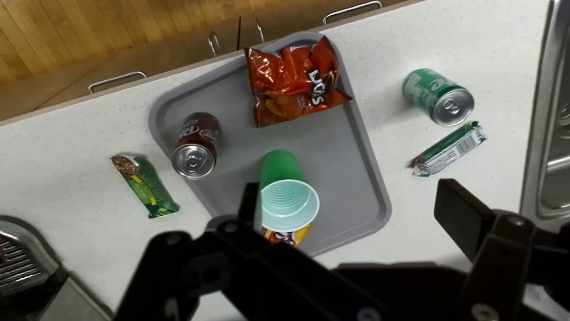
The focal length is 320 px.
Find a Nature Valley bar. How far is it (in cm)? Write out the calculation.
Position in the image: (147, 185)
Opposite edges: (134, 191), (157, 175)
Apparent span = sqrt((157 - 134)**2 + (191 - 175)**2) = 28 px
Physical span ~ 4.5 cm
Distance = focal length * physical span / apparent span = 320 * 4.5 / 28 = 51.4 cm
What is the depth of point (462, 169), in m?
0.61
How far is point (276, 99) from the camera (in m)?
0.43
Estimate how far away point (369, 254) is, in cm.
70.0
